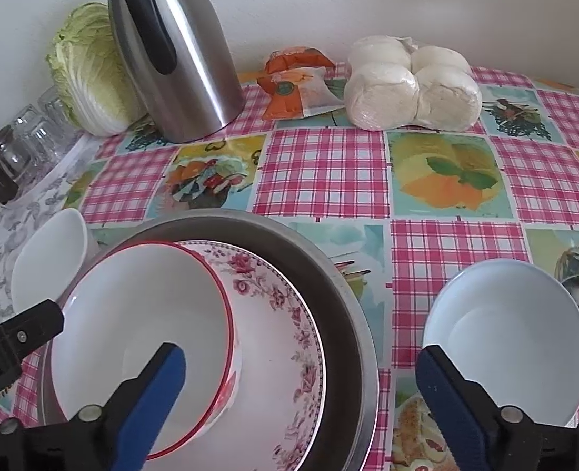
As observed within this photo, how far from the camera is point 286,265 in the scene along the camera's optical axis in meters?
0.196

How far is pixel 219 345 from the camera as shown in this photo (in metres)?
0.200

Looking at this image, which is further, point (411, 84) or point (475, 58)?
point (475, 58)

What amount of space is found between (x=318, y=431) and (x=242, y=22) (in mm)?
533

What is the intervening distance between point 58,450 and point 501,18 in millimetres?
625

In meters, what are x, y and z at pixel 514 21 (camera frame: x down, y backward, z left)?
(-0.349, -0.335, -0.350)

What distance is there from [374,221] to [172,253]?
171 millimetres

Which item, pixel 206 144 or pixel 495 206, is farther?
pixel 206 144

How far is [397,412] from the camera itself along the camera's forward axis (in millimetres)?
180

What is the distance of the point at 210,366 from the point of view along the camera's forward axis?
0.193 m

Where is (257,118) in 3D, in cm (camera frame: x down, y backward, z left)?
(-14.7, -38.9, 4.1)

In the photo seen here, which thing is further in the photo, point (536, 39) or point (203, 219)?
point (536, 39)

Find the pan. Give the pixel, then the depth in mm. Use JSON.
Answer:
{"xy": [345, 333], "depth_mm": 164}

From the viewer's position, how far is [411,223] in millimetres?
260

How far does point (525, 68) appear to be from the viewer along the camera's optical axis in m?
0.392

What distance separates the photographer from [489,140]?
299mm

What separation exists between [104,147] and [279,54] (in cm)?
30.2

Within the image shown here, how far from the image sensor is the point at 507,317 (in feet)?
0.556
